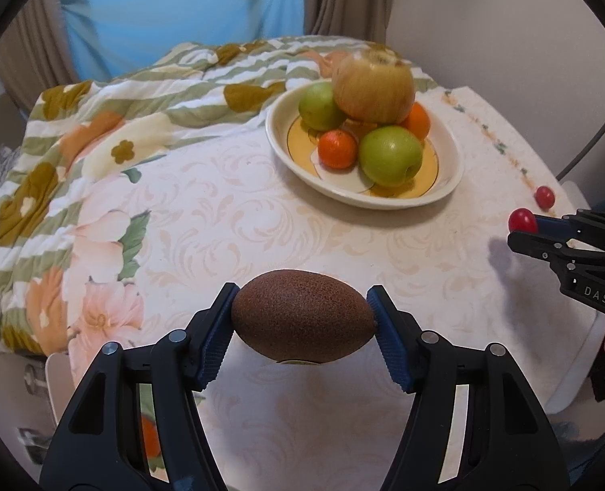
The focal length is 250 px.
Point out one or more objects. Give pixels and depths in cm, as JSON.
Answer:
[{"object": "striped floral quilt", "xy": [106, 112], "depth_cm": 48.2}, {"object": "brown kiwi", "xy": [303, 314], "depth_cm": 8.7}]

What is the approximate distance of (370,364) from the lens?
15.0 cm

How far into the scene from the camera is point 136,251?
0.599ft

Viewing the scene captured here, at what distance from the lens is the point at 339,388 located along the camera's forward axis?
0.468 ft

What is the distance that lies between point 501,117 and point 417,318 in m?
0.410

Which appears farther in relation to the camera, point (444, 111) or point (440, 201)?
point (444, 111)

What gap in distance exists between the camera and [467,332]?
6.13 inches

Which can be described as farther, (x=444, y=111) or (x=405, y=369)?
(x=444, y=111)

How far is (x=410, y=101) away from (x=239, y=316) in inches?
7.58

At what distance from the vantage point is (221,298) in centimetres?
10.0

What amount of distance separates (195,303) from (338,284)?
0.118m

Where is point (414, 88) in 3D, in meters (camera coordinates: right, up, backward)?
(0.091, 0.126, -0.156)

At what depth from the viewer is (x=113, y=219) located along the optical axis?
19.7cm

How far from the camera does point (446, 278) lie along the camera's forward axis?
0.177 metres

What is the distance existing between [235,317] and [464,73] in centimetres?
114.8

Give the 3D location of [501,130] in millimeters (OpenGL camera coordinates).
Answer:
(340, 187, -283)

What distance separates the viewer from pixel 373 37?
0.990m

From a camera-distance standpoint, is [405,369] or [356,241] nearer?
[405,369]
